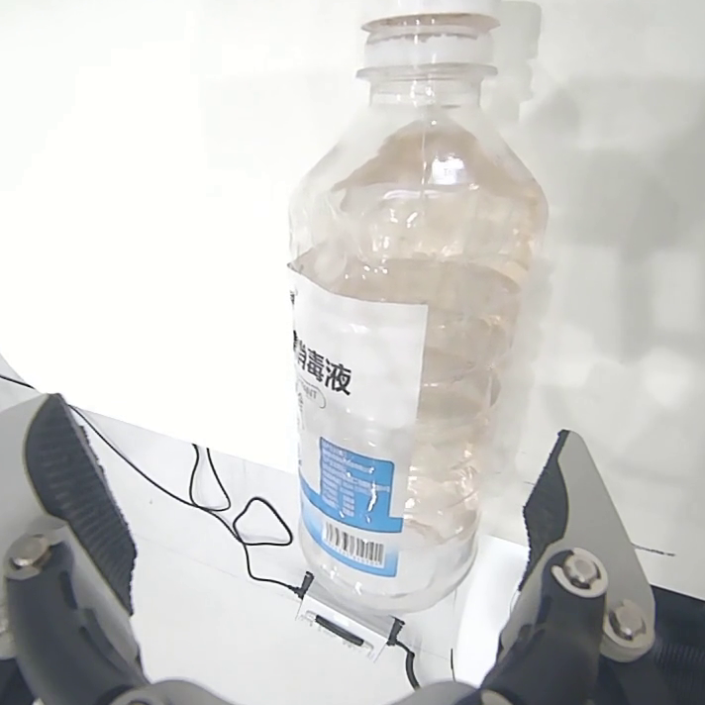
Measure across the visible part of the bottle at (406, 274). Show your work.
Real size ≈ 5.6 cm
Opposite edges: (290, 250), (519, 299)
Apparent size = sqrt((519 - 290)^2 + (299 - 250)^2) = 234 px
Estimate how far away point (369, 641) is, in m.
1.253
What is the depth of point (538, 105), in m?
0.126
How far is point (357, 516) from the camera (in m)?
0.130
